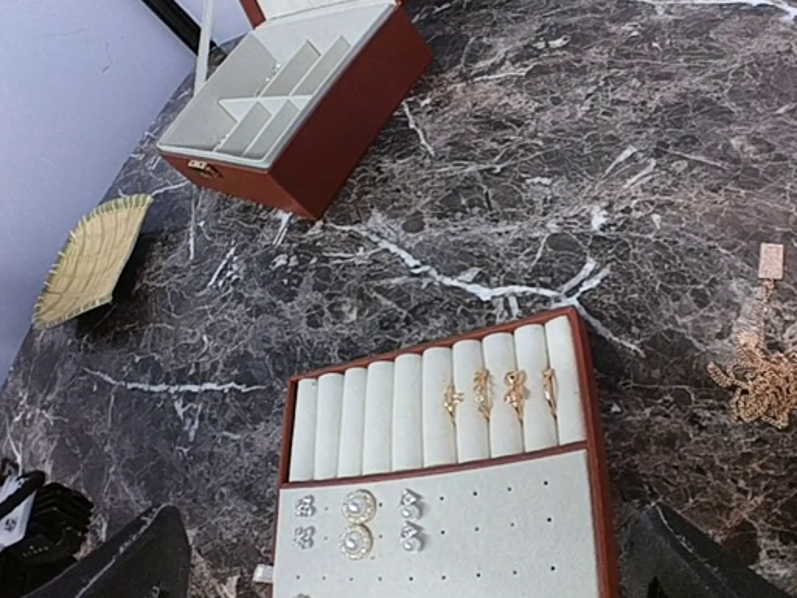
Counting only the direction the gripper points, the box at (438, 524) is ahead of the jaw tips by 72 millimetres.
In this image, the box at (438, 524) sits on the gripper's right.
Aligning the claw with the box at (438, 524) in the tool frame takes 13 millimetres right and 88 millimetres down.
